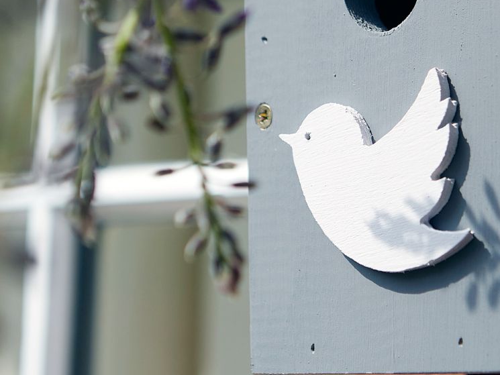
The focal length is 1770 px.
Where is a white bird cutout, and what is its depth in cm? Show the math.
Position in the image: (381, 179)
Edges: (356, 111), (398, 271)
Apparent span = sqrt((398 - 356)^2 + (271 - 111)^2) = 165 px
Real span: about 4.8 cm
Distance = focal length * real span / apparent span = 1770 * 4.8 / 165 = 51.5 cm
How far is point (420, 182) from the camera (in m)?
0.502
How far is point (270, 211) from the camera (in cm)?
55.5
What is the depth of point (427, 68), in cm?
51.2
